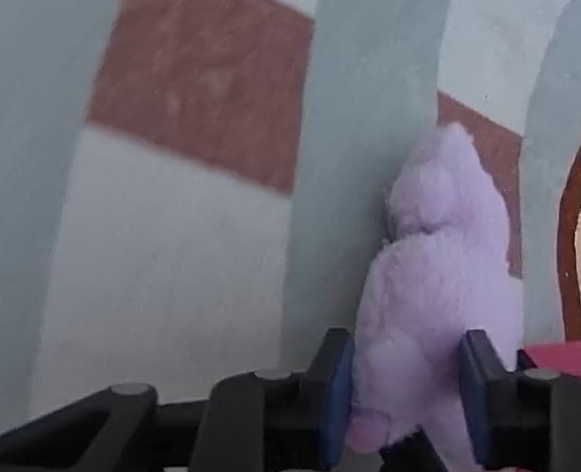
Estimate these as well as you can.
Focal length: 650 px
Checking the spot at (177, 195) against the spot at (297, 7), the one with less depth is the spot at (177, 195).
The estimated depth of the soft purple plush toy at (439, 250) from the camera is 16.1cm.
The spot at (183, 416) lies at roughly 10.1cm from the camera.
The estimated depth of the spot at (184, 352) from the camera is 16.8cm.
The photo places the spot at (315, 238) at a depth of 20.2cm.
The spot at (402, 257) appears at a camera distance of 16.0cm.
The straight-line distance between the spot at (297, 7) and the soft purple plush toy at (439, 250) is 10.6cm.
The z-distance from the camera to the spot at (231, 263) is 18.3cm.
